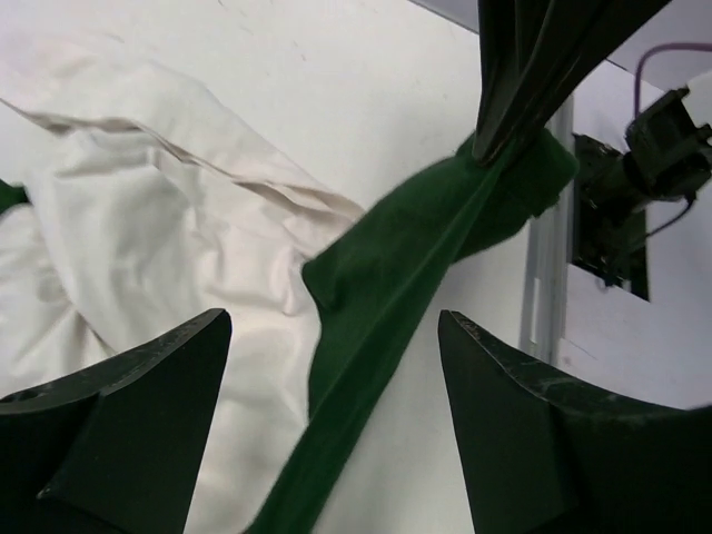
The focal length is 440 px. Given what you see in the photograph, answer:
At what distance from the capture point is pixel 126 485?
84 millimetres

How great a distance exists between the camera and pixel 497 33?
17.4 cm

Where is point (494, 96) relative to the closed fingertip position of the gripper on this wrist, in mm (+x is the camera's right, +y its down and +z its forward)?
(63, -86, 22)

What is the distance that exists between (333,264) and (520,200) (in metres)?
0.165

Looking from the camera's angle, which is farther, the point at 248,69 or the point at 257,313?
the point at 248,69

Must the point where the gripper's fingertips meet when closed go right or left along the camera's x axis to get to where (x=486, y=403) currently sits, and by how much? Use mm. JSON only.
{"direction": "right", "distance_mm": 36}

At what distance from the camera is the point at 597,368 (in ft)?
1.402

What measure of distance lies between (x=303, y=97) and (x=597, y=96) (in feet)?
1.455

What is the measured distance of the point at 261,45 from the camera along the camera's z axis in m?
0.474

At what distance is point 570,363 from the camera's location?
1.373 ft

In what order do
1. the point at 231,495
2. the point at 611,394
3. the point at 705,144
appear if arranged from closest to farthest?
the point at 611,394 → the point at 231,495 → the point at 705,144

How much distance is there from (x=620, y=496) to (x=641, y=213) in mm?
601

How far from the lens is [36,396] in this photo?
7.6 cm

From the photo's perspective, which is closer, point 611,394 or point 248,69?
point 611,394

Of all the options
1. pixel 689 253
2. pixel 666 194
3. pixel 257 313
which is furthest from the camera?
pixel 689 253

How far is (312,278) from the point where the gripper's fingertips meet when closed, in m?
0.210

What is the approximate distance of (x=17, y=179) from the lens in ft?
1.107

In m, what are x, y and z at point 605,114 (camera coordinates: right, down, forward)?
(0.364, -0.222, 0.609)

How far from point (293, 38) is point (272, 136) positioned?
0.485 ft

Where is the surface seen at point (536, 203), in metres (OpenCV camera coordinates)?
(0.081, -0.029, 0.187)

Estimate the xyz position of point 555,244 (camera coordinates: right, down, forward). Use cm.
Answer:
(23.0, -3.0, 48.1)

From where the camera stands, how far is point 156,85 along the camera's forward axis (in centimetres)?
35.3

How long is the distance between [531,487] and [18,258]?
33.9 cm

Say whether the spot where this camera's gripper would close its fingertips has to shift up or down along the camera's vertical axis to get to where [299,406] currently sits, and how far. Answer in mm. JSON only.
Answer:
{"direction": "down", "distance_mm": 86}

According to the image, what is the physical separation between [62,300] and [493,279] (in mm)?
365

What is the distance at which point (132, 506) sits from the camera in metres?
0.086

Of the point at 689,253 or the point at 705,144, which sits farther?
the point at 689,253
